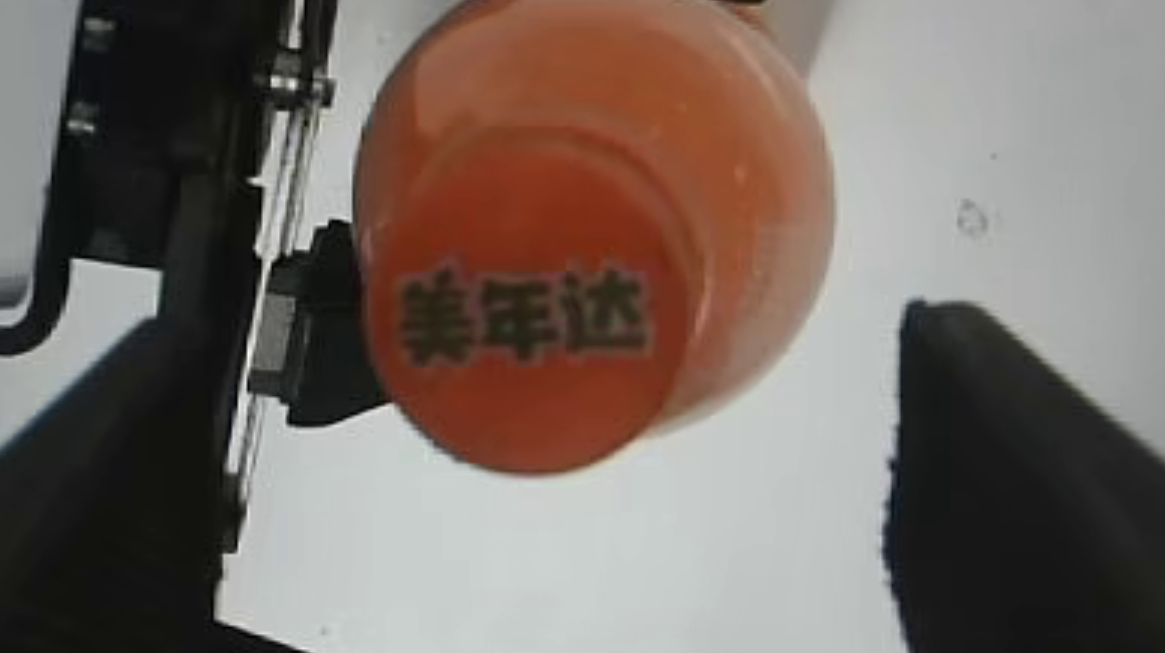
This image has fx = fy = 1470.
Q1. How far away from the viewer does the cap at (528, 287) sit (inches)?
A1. around 5 inches

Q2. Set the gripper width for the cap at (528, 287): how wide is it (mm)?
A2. around 29 millimetres

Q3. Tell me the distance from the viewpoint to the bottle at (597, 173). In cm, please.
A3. around 13 centimetres

